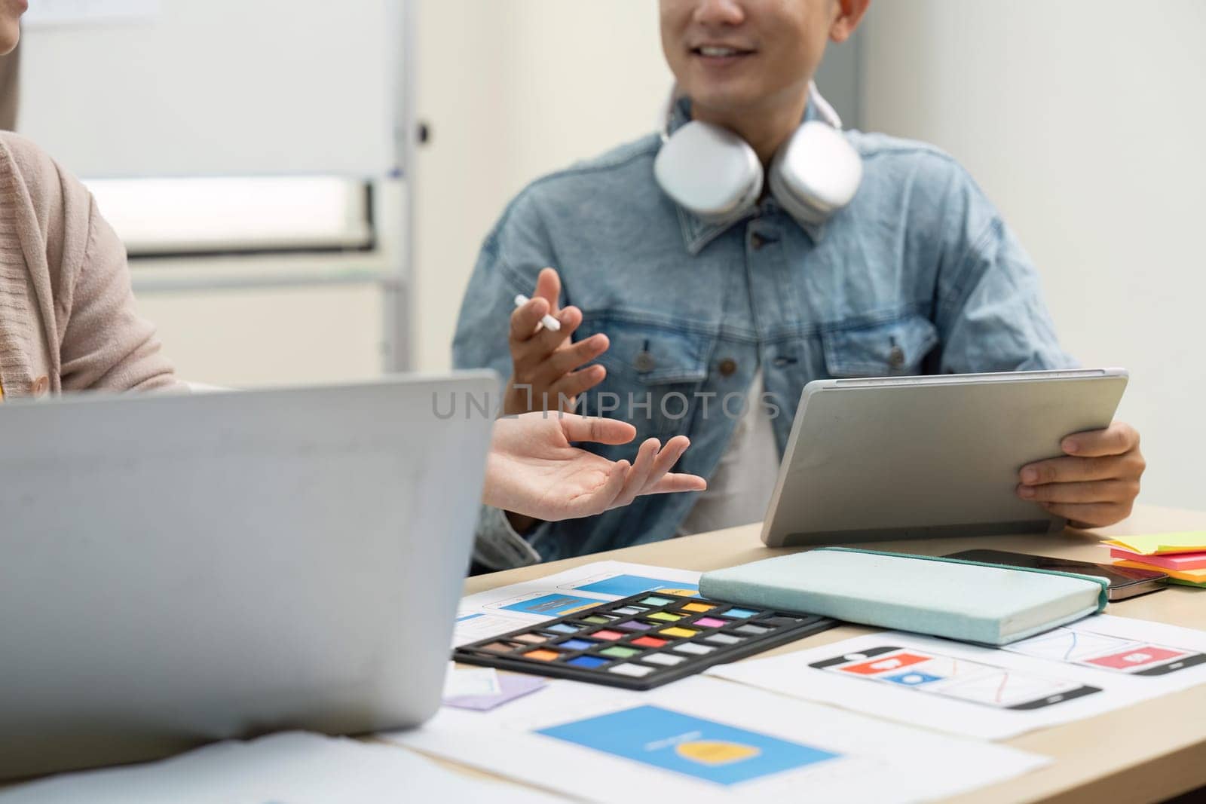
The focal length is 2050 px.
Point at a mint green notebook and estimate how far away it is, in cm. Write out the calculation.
Pixel: (913, 591)
Endpoints: (699, 580), (1105, 605)
Span in pixels = sqrt((1105 - 699)^2 + (605 - 580)^2) = 407 px
Actual span: about 23.8 cm
Depth = focal length * actual span / span in pixels = 2050 * 23.8 / 407 = 119.9 cm
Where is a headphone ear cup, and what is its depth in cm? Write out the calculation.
Pixel: (815, 172)
Endpoints: (797, 219), (832, 126)
Span in pixels = sqrt((832 - 797)^2 + (219 - 126)^2) = 99 px
Actual span: about 8.4 cm
Depth = focal length * actual span / span in pixels = 2050 * 8.4 / 99 = 173.9 cm
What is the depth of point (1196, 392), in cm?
205.7
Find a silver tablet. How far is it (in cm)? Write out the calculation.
Pixel: (928, 452)
Endpoints: (773, 496), (1117, 405)
Span in pixels = sqrt((1117 - 773)^2 + (496 - 405)^2) = 356 px
Actual span: about 24.0 cm
Depth = focal length * actual span / span in pixels = 2050 * 24.0 / 356 = 138.2 cm
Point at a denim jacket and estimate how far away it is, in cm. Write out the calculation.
Pixel: (747, 309)
Endpoints: (457, 362), (1026, 255)
Span in pixels = sqrt((1026 - 457)^2 + (362 - 255)^2) = 579 px
Actual span: about 49.4 cm
Depth = focal length * actual span / span in pixels = 2050 * 49.4 / 579 = 174.9 cm
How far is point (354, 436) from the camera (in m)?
0.977
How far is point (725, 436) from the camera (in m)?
1.710
